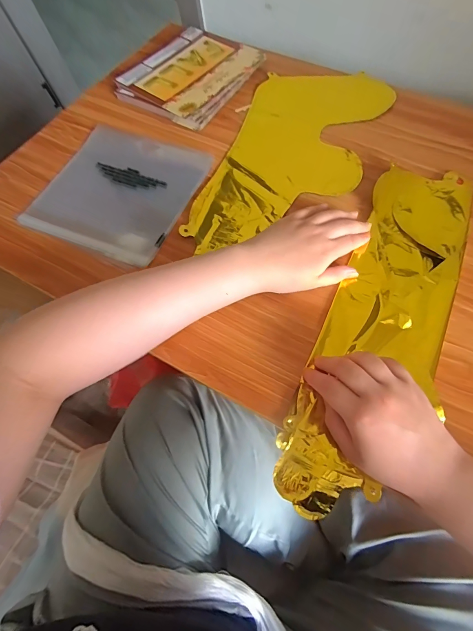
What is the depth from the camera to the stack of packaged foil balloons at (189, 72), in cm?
53.1
